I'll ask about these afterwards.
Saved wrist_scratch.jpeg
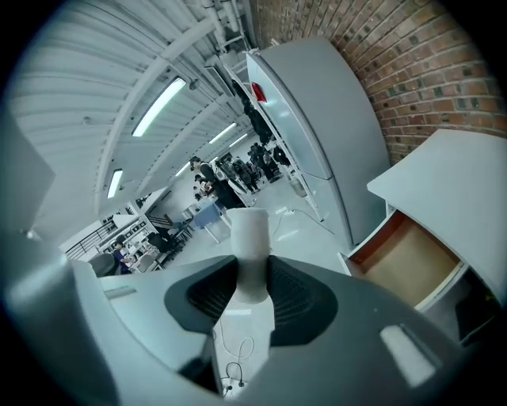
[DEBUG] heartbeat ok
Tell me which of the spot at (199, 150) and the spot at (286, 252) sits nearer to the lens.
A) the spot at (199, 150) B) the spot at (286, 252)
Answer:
B
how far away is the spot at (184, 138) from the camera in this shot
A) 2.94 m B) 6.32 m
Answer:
A
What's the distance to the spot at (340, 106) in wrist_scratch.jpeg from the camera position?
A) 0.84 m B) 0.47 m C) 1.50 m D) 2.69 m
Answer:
B
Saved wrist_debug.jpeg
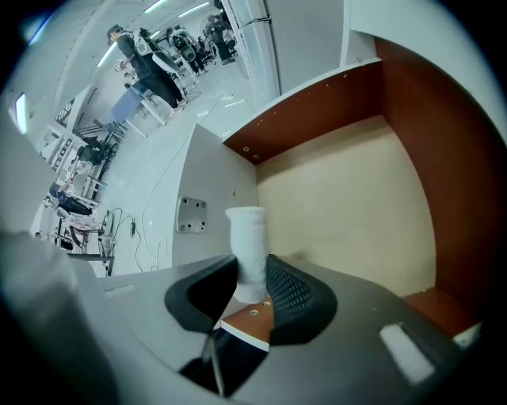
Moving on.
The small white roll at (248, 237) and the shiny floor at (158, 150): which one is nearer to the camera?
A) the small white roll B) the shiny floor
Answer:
A
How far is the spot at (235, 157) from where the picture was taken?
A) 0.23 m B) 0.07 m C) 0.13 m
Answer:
A
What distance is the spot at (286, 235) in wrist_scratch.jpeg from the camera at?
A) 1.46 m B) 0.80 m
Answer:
A
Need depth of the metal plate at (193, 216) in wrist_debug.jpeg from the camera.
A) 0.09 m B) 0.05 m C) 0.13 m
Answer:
C
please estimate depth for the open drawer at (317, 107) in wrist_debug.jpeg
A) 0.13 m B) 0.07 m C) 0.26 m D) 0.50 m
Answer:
A
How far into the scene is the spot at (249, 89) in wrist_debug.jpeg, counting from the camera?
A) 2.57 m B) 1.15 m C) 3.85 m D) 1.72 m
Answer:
B
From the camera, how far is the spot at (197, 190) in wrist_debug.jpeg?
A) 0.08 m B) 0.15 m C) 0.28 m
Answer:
B
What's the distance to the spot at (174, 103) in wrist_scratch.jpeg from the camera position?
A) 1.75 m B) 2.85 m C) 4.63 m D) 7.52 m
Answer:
A
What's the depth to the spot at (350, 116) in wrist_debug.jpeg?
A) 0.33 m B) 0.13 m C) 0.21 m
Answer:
B
